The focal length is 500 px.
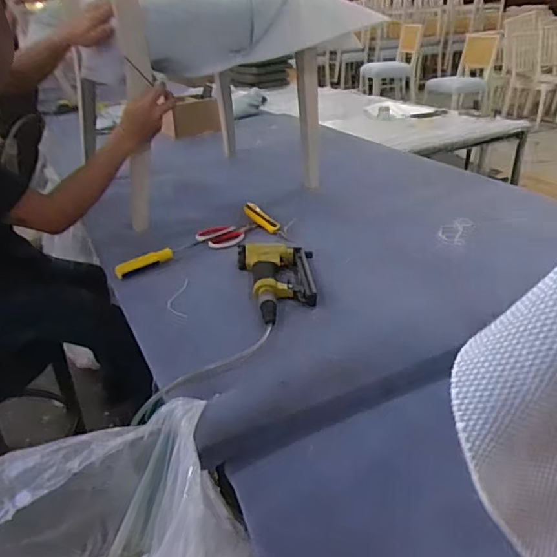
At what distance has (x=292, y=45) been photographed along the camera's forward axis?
122.9 cm

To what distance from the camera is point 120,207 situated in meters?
1.173

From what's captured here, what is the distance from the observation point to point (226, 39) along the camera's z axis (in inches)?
45.15

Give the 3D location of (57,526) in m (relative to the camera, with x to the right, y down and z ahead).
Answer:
(-0.399, 0.449, 0.902)

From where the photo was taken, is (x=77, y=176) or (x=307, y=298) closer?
(x=307, y=298)

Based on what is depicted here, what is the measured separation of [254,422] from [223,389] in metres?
0.065

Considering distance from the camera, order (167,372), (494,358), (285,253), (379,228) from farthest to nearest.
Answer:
1. (379,228)
2. (285,253)
3. (167,372)
4. (494,358)

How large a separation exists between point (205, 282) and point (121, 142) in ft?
1.128

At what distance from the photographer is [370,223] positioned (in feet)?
4.172

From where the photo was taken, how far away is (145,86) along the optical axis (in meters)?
1.016

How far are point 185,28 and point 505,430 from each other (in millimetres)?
1149

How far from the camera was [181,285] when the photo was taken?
93.2cm

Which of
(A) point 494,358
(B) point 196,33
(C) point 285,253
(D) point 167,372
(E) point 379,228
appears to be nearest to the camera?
(A) point 494,358

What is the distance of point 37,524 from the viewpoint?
0.889 meters

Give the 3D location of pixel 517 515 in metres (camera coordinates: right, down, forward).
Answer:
(0.090, 0.089, 0.187)

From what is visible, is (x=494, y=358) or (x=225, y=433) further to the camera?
(x=225, y=433)

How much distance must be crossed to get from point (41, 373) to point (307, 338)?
0.982m

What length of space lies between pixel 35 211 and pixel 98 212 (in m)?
0.176

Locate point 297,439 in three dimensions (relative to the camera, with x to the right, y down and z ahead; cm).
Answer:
(2.4, 20.0, 62.0)

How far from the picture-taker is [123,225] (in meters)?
1.169

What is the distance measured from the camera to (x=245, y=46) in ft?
3.849

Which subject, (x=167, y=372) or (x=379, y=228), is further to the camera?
(x=379, y=228)

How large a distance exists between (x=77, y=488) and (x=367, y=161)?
122.2cm
